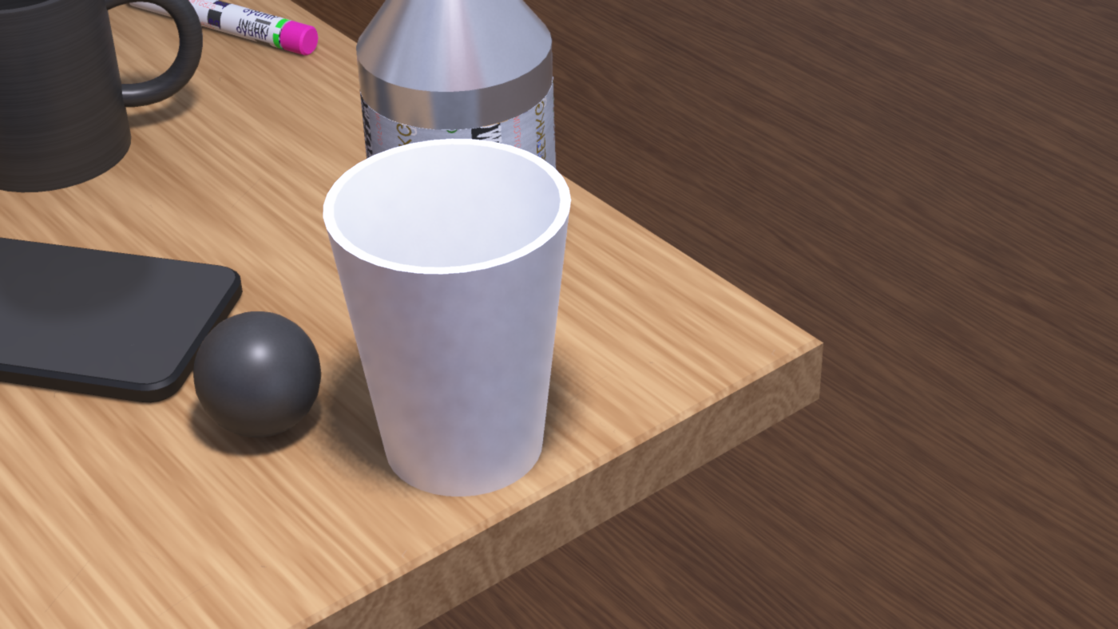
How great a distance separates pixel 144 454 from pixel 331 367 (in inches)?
2.95

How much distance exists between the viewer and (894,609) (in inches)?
67.47

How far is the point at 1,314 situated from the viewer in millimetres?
684

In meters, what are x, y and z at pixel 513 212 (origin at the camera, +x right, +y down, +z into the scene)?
(-0.015, -0.033, 0.606)

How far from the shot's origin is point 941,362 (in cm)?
200.9

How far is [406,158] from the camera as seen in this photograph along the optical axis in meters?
0.600

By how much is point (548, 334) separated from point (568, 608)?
1.169 m

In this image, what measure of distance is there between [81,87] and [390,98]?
18.5 cm

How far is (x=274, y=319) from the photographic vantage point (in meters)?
0.621

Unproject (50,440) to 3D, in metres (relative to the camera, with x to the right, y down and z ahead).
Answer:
(-0.174, 0.043, 0.637)

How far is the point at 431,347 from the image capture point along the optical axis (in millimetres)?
563

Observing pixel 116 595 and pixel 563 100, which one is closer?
pixel 116 595

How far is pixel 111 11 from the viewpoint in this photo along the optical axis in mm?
897

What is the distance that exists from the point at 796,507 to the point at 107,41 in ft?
3.894

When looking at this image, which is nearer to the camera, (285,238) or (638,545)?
(285,238)

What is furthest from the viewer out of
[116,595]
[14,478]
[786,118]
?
[786,118]

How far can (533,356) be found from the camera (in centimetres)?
58.2

